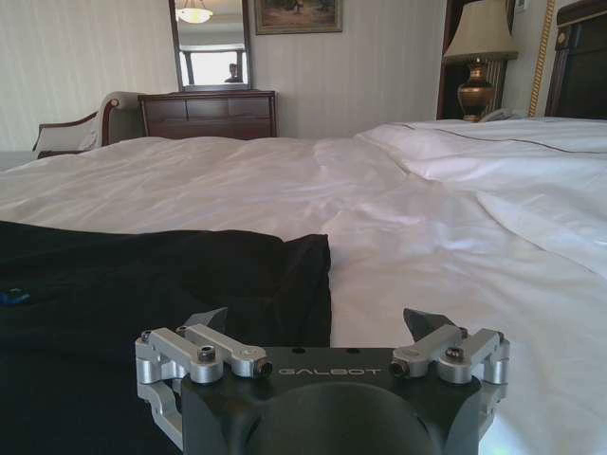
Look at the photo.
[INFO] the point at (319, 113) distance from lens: 12.0 ft
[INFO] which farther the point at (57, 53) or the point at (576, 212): the point at (57, 53)
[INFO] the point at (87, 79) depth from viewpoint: 11.5 ft
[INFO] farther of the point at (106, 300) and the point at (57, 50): the point at (57, 50)
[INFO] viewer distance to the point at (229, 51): 11.3 ft
